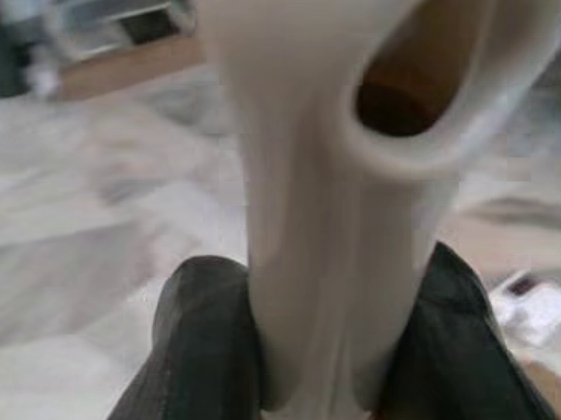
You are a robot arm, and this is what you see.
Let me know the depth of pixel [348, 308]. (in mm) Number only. 69
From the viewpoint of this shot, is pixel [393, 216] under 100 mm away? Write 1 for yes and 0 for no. 1
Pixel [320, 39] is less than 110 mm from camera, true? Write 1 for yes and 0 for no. 1
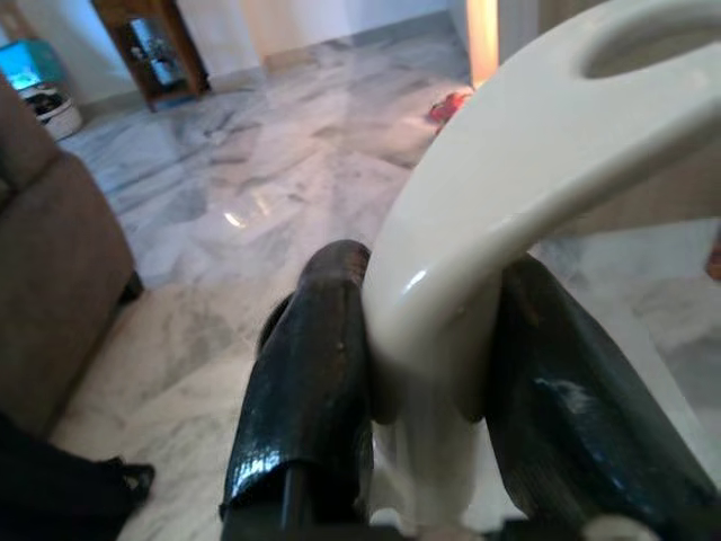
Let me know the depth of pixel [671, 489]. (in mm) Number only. 73
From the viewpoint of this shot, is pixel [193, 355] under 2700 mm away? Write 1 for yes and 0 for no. 1
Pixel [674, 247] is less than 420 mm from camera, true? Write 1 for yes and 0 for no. 0
